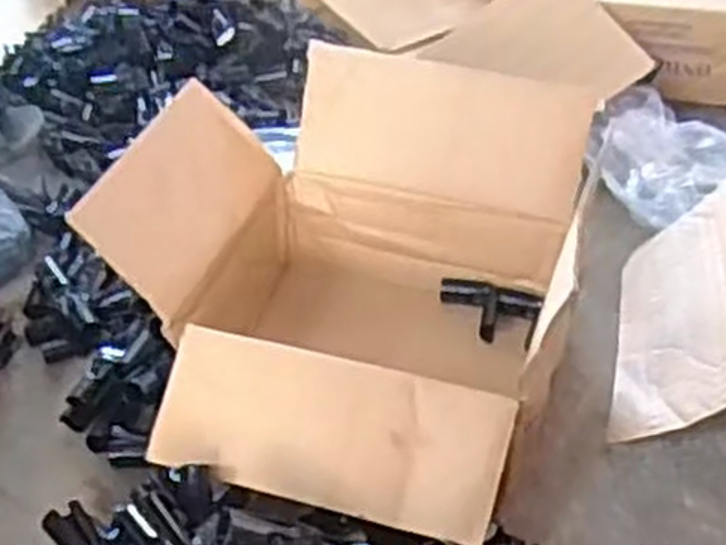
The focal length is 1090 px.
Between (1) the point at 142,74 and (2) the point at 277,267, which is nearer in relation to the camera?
(2) the point at 277,267

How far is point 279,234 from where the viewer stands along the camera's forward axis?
125.9 cm

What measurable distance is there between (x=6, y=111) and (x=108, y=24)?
0.277 m

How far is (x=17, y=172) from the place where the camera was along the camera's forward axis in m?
1.473

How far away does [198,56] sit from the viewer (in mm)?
1670

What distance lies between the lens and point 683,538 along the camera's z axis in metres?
0.981

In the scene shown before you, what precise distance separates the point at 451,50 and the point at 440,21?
0.316 metres

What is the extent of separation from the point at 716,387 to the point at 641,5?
70.2 centimetres

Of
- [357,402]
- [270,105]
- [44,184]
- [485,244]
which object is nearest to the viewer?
[357,402]

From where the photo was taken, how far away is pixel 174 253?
102.6 cm

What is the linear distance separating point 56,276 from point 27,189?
0.801 ft

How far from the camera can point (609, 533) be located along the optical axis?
994mm

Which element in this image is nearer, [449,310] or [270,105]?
[449,310]

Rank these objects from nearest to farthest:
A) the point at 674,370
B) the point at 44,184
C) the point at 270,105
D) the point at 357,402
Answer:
1. the point at 357,402
2. the point at 674,370
3. the point at 44,184
4. the point at 270,105

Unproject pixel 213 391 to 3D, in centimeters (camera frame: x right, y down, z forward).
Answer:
(-13.4, 10.7, 97.1)

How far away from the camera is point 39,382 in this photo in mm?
1181

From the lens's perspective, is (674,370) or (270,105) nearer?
(674,370)

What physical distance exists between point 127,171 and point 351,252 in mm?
303

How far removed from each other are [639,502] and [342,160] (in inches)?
19.28

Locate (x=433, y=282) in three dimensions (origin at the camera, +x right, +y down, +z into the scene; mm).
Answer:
(79, 12, 1225)

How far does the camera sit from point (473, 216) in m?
1.208

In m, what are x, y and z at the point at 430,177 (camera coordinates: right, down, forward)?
(0.075, -0.104, 1.218)

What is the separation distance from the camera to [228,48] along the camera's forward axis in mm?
1687
